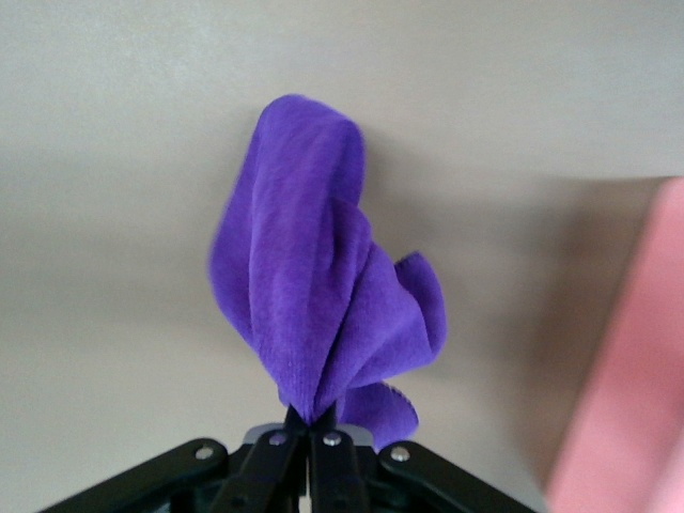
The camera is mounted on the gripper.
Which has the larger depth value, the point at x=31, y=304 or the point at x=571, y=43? I think the point at x=31, y=304.
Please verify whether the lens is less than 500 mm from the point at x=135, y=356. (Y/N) Y.
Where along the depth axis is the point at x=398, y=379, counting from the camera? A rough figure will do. It's 335 mm away.
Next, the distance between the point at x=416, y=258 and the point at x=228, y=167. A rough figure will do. Around 146 mm.
